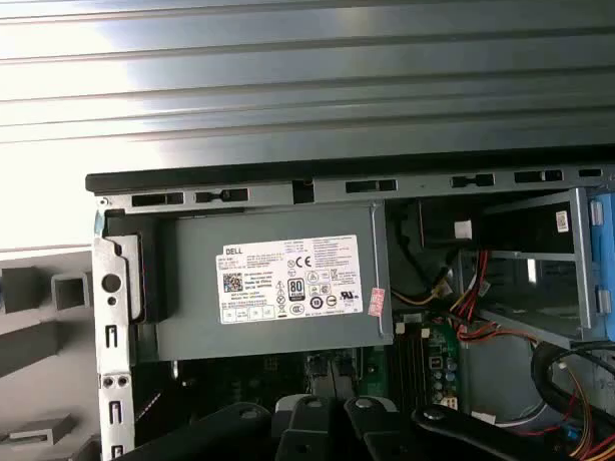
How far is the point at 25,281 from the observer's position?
344 mm

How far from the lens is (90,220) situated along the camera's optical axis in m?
0.37

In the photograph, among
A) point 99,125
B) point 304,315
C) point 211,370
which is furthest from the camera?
point 99,125

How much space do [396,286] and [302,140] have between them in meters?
0.16

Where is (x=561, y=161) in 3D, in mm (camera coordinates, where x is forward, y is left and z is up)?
(214, -137, 37)

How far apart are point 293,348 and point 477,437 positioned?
0.418ft

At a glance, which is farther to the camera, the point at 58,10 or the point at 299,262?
the point at 58,10

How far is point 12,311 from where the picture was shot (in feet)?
1.07

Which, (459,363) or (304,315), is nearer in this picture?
(304,315)

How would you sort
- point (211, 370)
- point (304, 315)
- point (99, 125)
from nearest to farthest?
point (304, 315)
point (211, 370)
point (99, 125)

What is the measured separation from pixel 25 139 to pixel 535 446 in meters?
0.44

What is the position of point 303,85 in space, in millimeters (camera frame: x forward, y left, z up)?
(378, 3, 138)

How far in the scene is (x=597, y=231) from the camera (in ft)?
0.71

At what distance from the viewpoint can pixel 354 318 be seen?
21.6cm

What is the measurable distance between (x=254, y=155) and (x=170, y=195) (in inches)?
7.01

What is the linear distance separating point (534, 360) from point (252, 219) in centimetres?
25.5

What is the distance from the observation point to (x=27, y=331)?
0.32m

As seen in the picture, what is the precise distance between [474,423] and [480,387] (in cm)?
30.5

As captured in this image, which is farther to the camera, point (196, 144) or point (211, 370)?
point (196, 144)

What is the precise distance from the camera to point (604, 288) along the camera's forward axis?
0.709 feet

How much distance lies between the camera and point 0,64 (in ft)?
1.21

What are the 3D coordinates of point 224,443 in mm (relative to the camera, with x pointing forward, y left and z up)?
(93, 20, -51)

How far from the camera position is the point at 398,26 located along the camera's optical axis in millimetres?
384
